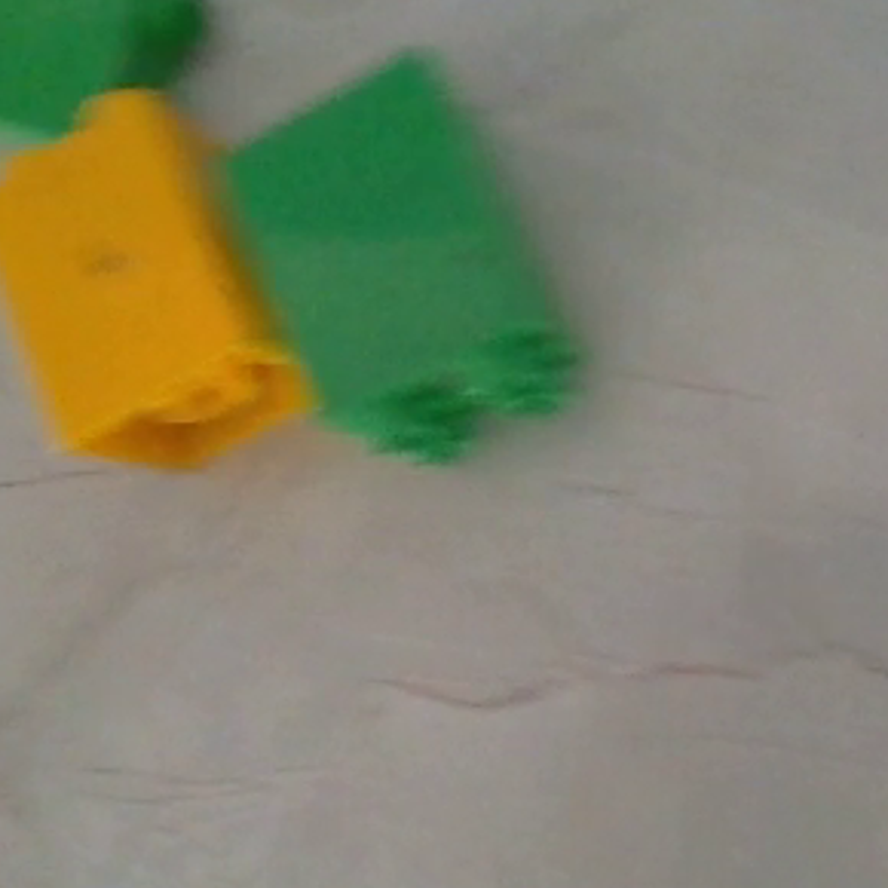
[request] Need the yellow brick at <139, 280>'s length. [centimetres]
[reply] roughly 4.9 centimeters
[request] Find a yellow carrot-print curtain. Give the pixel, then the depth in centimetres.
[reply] I'd need a view that shows the yellow carrot-print curtain, and this one doesn't.
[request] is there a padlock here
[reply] no
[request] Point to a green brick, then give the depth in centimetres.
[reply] <393, 249>, 14.8 centimeters
